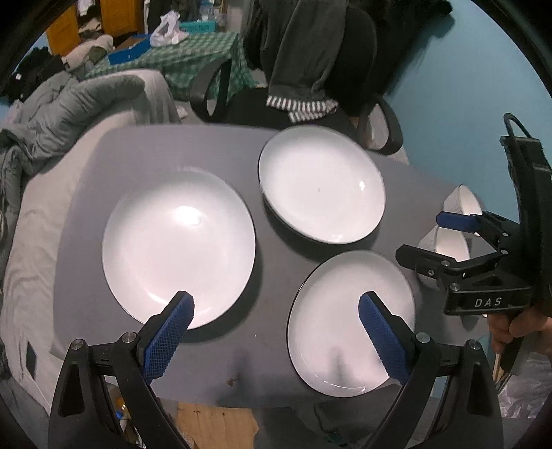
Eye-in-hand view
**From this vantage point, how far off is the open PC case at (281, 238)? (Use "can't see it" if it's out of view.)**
can't see it

**How far is the tabletop at (242, 152) from where the picture was taken? (Use "can't see it" if it's out of view.)**
Roughly 25.2 centimeters

